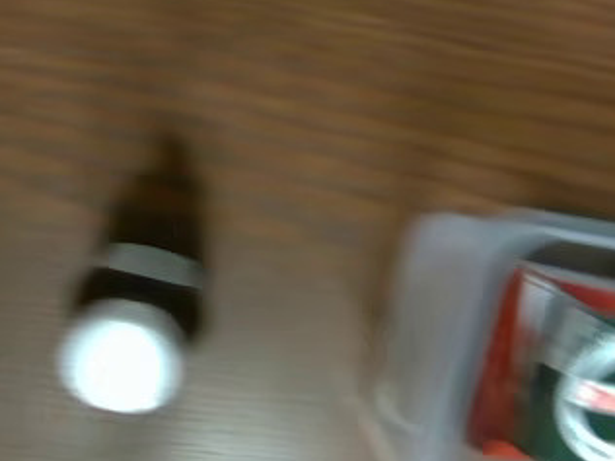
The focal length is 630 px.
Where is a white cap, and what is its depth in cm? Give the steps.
Position in the image: (119, 360)
Opposite edges: (120, 300), (120, 411)
Apparent size = 411 - 300 = 111 px
Physical size ~ 3.2 cm
Depth = focal length * physical size / apparent size = 630 * 3.2 / 111 = 18.2 cm
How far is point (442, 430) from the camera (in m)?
0.313
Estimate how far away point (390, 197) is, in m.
0.289
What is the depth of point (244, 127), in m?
0.279
